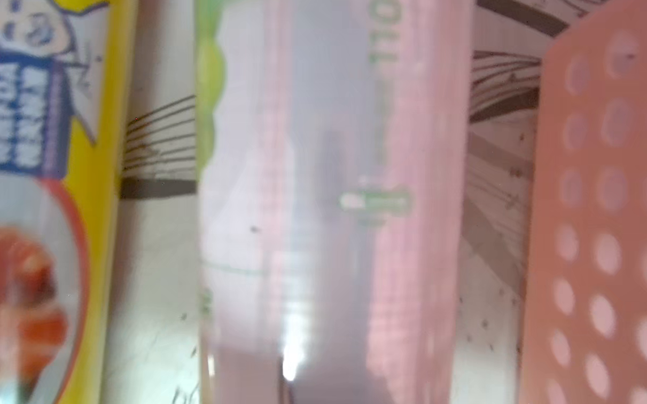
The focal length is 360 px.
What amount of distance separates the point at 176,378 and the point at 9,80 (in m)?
0.099

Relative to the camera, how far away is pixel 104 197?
0.101 m

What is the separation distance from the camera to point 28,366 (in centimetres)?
9.2

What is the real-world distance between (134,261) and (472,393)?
0.130m

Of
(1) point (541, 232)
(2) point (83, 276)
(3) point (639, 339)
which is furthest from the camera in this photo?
(1) point (541, 232)

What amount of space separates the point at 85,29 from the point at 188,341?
95 millimetres

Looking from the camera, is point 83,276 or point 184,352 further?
point 184,352

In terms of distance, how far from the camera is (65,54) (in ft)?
0.298

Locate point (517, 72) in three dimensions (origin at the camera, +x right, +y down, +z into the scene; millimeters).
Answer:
(66, -41, 125)

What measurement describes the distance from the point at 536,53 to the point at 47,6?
0.143 meters

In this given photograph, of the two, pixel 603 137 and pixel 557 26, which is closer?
pixel 603 137

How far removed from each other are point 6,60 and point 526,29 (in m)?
0.150

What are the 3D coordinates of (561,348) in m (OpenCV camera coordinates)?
(0.070, 0.040, 0.103)

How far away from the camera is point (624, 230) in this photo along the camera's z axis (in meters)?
0.082

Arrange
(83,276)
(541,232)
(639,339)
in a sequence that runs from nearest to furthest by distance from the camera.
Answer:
(639,339) → (83,276) → (541,232)

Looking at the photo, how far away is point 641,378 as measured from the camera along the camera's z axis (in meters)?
0.075

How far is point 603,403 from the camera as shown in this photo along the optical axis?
0.085m

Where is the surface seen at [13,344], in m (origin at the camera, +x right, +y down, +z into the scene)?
(-0.079, 0.034, 0.090)

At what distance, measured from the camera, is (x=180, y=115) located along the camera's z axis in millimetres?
125

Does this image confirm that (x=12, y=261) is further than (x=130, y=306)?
No

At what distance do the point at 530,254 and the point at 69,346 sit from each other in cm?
14.5

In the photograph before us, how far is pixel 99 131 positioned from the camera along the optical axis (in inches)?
3.84

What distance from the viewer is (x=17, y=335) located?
9.0cm
